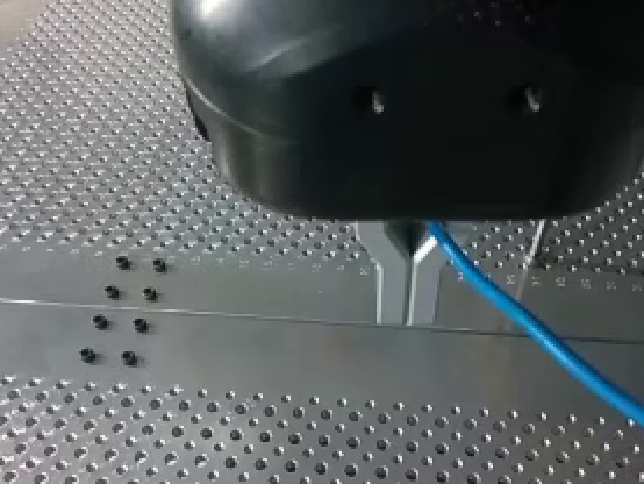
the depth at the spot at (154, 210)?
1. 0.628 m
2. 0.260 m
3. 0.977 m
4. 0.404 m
1

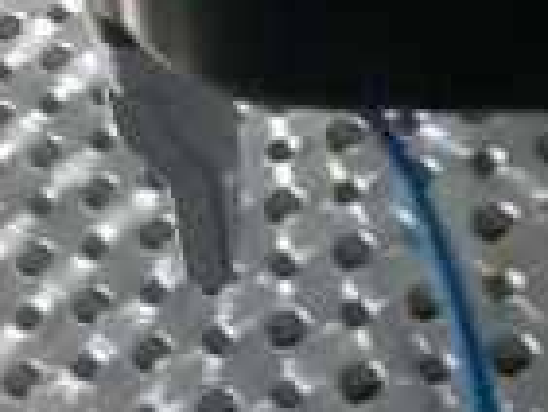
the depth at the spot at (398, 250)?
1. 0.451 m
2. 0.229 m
2

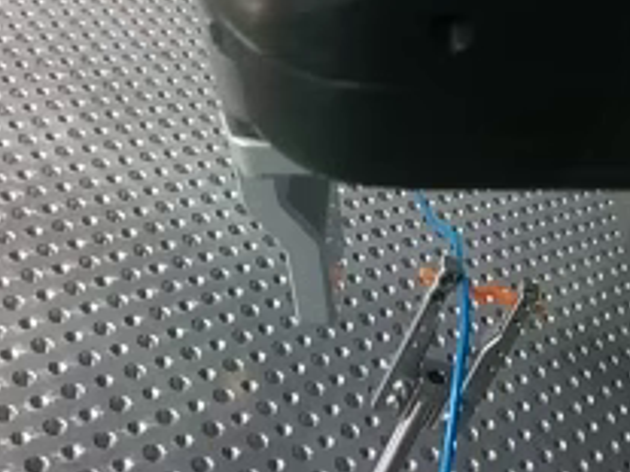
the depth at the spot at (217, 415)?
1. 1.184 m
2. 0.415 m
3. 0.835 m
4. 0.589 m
2

